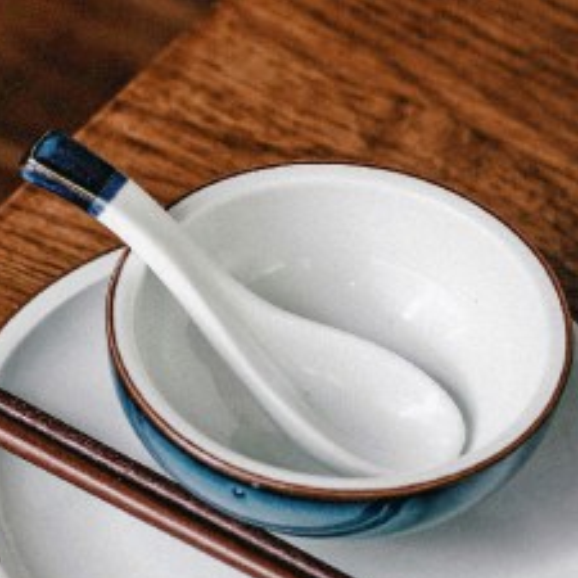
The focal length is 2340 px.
does the camera sit more than 100cm from the white ceramic spoon at (x=268, y=337) no
Given 100cm, is the blue exterior bowl at (x=319, y=509) nearer the camera than that? yes
how far away is the chopstick at (x=240, y=545) from the camera in this shot
(Unit: centimeters) Just the number. 54.6
What depth does the camera see the white ceramic bowl at (x=371, y=294) at? (Unit: centimeters) Just the number. 62.0
I'd like the distance from the camera to the spot at (x=68, y=391). (Unit: centimeters) Just the number. 61.2
How far is it from the white ceramic bowl at (x=371, y=294) over to the spot at (x=484, y=409)? (Unit: centimeters) Just the number. 5.0
Camera distance of the spot at (x=484, y=409)? (Unit: centimeters) Just the number. 59.2
Distance, the white ceramic spoon at (x=268, y=337) to the chopstick at (x=240, y=545)? (Unit: centimeters) Just the number. 8.3
